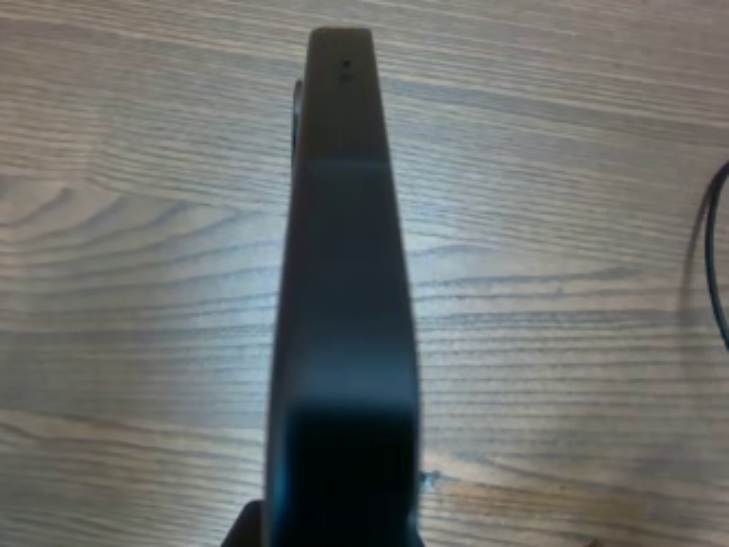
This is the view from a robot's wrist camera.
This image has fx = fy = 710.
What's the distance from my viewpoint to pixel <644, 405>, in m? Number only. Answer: 0.440
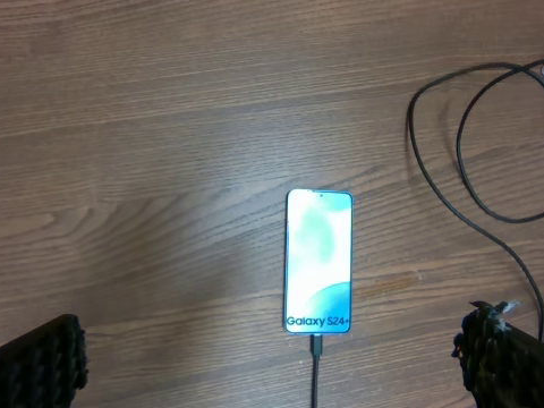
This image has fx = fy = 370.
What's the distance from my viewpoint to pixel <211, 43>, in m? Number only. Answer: 0.423
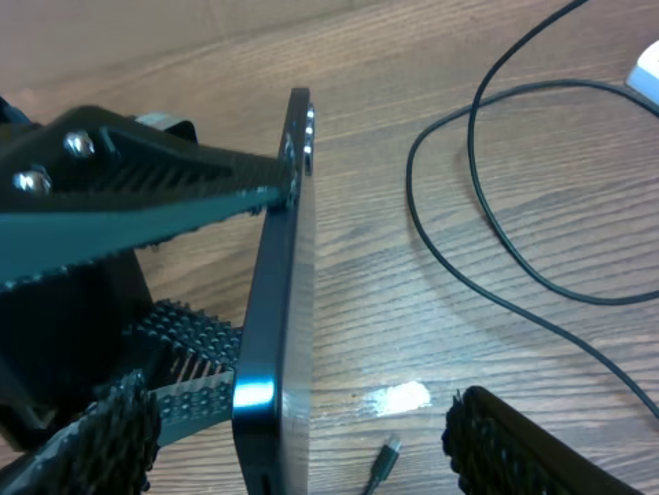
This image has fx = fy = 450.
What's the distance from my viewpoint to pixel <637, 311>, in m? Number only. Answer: 0.325
